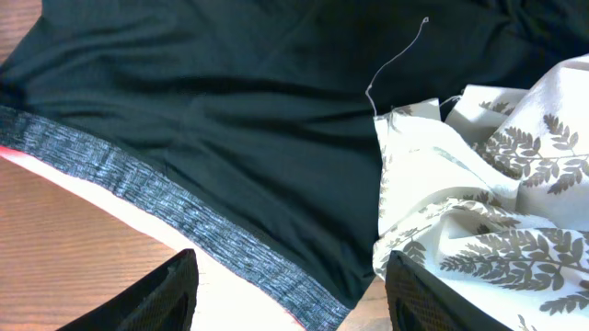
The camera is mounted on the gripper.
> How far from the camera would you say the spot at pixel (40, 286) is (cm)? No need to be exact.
27 centimetres
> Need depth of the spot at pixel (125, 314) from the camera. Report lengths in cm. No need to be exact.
6 centimetres
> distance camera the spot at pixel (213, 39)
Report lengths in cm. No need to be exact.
25 centimetres
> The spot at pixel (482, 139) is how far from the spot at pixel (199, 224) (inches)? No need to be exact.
9 inches
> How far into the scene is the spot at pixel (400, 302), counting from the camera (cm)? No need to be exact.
8 centimetres
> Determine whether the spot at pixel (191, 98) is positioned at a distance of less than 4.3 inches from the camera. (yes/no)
no
